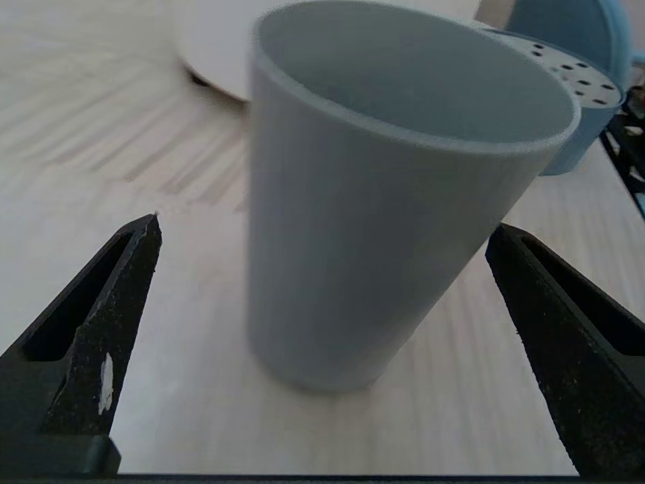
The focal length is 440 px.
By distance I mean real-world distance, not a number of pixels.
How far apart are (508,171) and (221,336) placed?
0.417ft

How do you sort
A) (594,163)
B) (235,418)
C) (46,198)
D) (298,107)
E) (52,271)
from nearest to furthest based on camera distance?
(298,107) → (235,418) → (52,271) → (46,198) → (594,163)

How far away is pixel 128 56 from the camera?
13.42 inches

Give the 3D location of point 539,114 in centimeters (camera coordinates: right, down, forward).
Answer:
(5.5, -3.2, 11.6)

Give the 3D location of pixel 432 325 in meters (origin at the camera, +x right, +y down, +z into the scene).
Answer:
(0.049, 0.038, 0.201)

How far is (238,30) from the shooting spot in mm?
262

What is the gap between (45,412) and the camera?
64 mm

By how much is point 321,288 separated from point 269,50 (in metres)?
0.067

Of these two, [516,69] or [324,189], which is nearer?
[324,189]

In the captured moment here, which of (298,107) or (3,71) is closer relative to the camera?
(298,107)

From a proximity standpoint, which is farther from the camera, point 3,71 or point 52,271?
point 3,71

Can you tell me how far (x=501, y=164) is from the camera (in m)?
0.091

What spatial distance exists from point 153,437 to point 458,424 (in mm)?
112

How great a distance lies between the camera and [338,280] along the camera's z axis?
0.390 feet

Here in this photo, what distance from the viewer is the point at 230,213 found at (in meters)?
0.231

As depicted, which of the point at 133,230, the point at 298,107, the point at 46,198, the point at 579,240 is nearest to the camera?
the point at 298,107

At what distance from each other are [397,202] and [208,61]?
0.235 meters

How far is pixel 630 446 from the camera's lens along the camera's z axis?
75 mm

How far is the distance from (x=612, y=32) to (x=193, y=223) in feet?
2.453

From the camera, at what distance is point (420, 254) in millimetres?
110

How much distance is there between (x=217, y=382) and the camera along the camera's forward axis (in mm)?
162

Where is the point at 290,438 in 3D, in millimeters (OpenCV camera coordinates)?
(-12, 69, 153)
